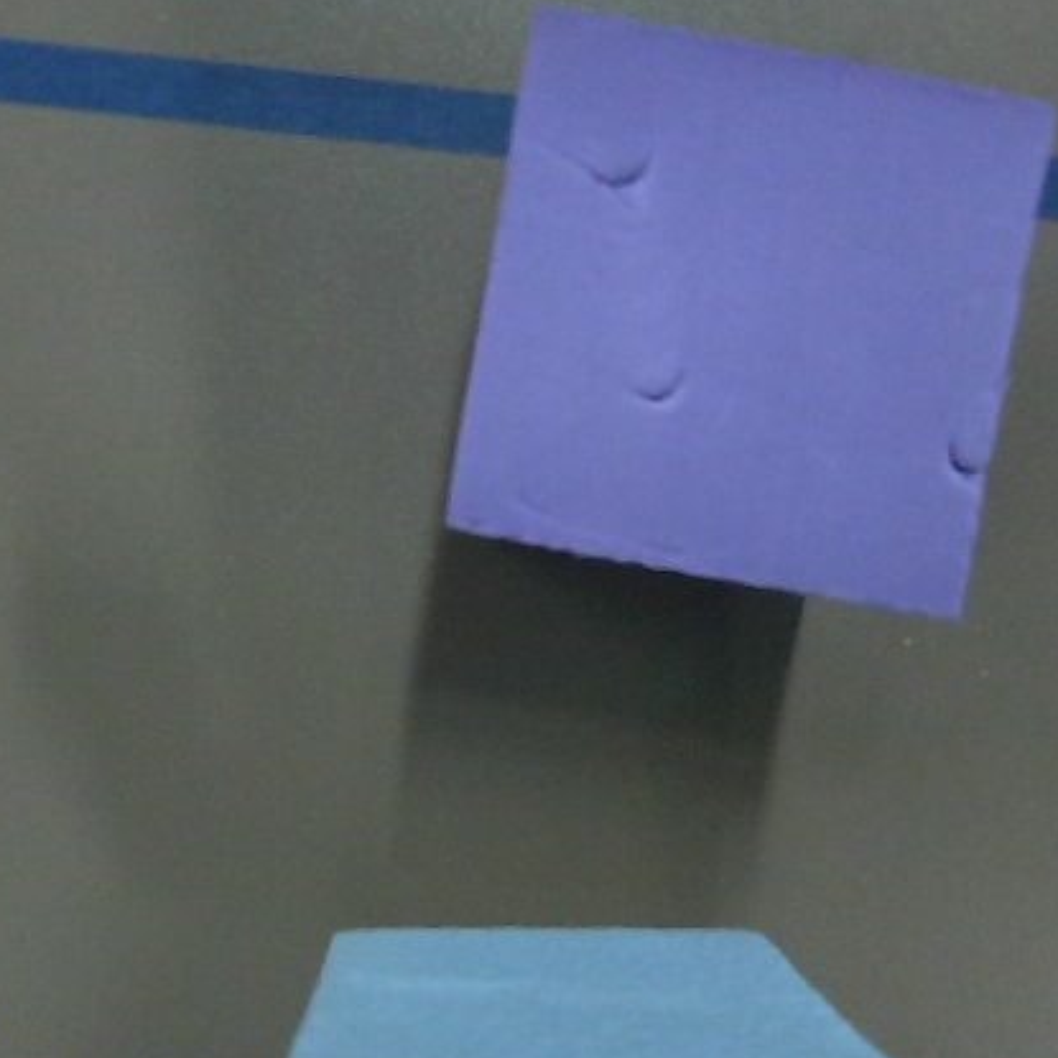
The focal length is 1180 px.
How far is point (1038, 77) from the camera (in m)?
0.190
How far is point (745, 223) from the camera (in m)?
0.134
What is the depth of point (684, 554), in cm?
13.6
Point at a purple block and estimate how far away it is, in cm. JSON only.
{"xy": [740, 373], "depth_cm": 13.4}
